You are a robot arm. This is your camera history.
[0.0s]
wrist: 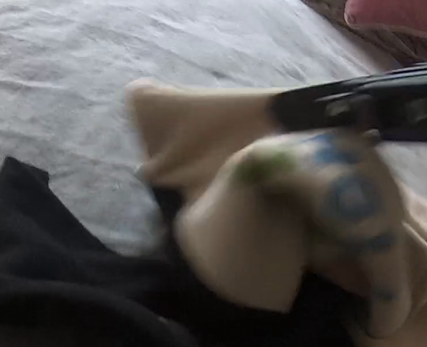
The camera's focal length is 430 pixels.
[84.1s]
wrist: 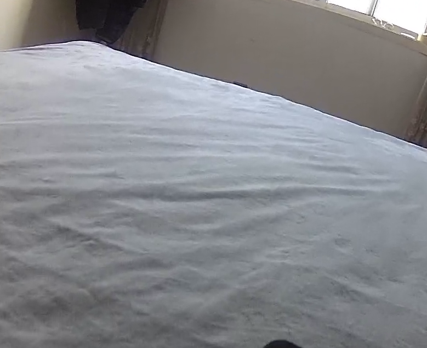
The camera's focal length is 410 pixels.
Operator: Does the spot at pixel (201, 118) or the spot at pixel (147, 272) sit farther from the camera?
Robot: The spot at pixel (201, 118).
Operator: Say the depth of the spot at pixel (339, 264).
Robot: 0.347 m.
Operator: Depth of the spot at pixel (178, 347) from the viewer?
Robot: 0.212 m.
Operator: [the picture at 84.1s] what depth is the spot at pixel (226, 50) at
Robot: 2.358 m.
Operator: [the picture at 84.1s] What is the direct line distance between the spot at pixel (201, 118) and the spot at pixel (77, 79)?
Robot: 0.355 m.
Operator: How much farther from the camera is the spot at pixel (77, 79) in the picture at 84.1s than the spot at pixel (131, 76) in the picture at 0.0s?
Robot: 0.579 m.
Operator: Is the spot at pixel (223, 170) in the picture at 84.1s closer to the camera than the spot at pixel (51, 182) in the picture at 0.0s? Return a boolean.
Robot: False
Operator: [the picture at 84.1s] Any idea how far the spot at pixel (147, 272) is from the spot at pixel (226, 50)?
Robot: 2.233 m.
